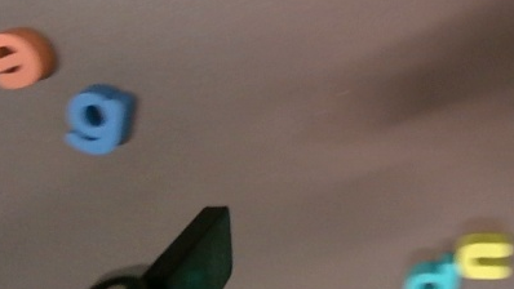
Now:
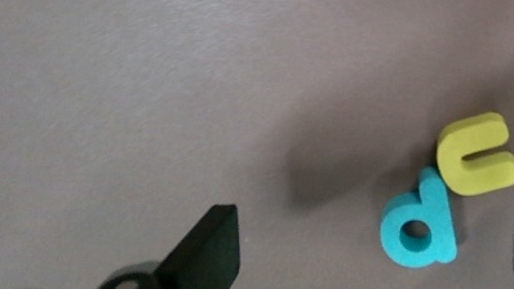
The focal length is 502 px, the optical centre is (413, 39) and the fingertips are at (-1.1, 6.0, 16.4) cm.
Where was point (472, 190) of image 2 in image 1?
[475, 276]
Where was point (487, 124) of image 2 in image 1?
[497, 245]
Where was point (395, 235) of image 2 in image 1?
[413, 288]
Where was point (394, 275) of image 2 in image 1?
out of view
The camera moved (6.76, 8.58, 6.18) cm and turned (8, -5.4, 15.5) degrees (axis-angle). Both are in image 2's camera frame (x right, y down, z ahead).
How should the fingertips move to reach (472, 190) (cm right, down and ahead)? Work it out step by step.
Match in image 1: (475, 276)
Lens distortion: small
With the camera's turn undone = (475, 276) rotated by (-8, 5.4, -15.5) degrees = (608, 339)
Disparity in y = 339 - 190 = 149 px
Pixels from centre = 339 - 39 = 300 px
Depth = (focal length · move down - pixels from centre · move ahead) / disparity = (502 · 8.58 - 300 · 6.18) / 149 = (4307.16 - 1854) / 149 = 2453.16 / 149 = 16.5 cm
Right of the camera = (x - centre x) · depth / focal length = (472 - 413) · 16.5 / 502 = 1.9 cm
Down from the camera = (y - centre y) · depth / focal length = (190 - 39) · 16.5 / 502 = 5.0 cm
Offset = (right, down, depth) - fingertips = (1.9, 5.0, 16.5) - (-1.1, 6.0, 16.4) = (3.0, -1.0, 0.1) cm
Between the fingers? maybe
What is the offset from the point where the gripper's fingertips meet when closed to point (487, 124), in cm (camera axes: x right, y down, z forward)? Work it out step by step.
Match in image 1: (497, 245)
Lens distortion: small
With the camera's turn undone = (497, 245) rotated by (-8, 5.4, -15.5) degrees = (621, 298)
Disparity in y = 298 - 124 = 174 px
Pixels from centre = 298 - 39 = 259 px
Depth = (focal length · move down - pixels from centre · move ahead) / disparity = (502 · 8.58 - 259 · 6.18) / 174 = (4307.16 - 1600.62) / 174 = 2706.54 / 174 = 15.6 cm
Right of the camera = (x - centre x) · depth / focal length = (487 - 413) · 15.6 / 502 = 2.3 cm
Down from the camera = (y - centre y) · depth / focal length = (124 - 39) · 15.6 / 502 = 2.6 cm
Offset = (right, down, depth) - fingertips = (2.3, 2.6, 15.6) - (-1.1, 6.0, 16.4) = (3.4, -3.4, -0.8) cm
Between the fingers? no
